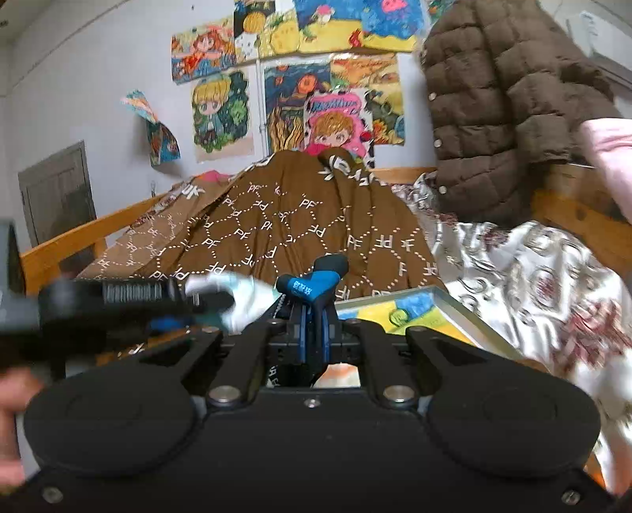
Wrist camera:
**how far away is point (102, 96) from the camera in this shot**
1133 millimeters

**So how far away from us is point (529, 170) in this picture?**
565 millimeters

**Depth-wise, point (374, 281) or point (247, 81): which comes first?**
point (374, 281)

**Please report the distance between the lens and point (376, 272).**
559 millimeters

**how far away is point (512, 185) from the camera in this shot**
599 millimeters

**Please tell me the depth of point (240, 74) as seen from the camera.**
1061 millimeters

